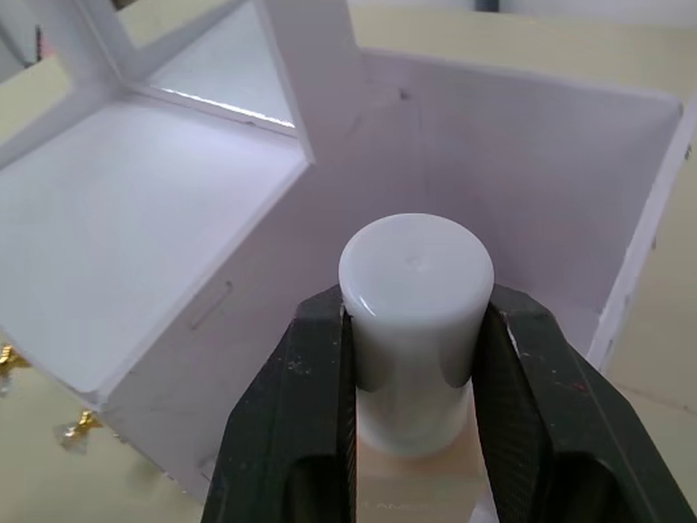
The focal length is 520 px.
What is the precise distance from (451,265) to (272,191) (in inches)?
4.25

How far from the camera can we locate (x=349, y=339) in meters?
0.079

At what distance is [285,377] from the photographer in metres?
0.068

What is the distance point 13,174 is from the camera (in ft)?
0.808

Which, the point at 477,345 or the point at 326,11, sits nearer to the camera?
the point at 477,345

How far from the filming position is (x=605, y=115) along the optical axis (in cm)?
19.3

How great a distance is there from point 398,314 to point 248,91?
19.2cm

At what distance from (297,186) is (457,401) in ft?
0.358

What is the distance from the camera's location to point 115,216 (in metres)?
0.208

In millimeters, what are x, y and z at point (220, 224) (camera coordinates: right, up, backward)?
(-46, 14, -190)

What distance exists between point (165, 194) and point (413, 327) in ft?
0.534

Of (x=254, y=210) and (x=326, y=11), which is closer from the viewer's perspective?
(x=326, y=11)

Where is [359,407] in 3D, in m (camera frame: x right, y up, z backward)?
(0.002, -0.027, -0.096)

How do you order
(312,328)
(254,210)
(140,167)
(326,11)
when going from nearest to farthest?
(312,328) < (326,11) < (254,210) < (140,167)

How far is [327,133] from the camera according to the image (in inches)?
7.26

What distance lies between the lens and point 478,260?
0.085 metres

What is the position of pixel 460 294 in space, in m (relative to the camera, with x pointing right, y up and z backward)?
(0.017, -0.005, -0.079)

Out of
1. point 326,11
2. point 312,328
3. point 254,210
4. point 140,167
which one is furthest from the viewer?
point 140,167

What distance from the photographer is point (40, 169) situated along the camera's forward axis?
245mm

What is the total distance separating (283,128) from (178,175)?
4.9 centimetres

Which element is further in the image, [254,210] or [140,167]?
[140,167]

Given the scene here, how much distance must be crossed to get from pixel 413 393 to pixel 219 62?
0.788 feet

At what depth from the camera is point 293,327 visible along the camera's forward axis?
0.255 ft
